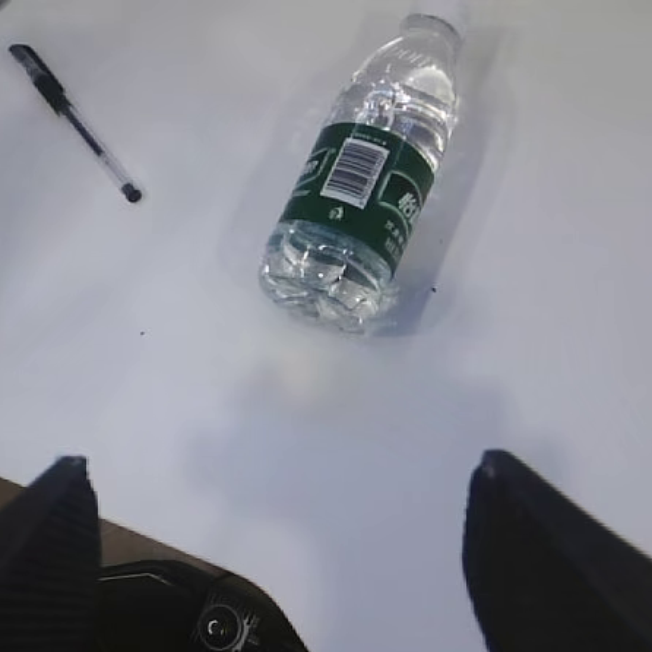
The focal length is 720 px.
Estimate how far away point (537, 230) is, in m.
0.356
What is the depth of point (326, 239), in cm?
31.4
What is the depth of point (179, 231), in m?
0.399
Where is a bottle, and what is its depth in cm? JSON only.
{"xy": [336, 241], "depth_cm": 31.3}
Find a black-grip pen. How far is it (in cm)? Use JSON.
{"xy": [44, 81], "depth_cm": 45.0}
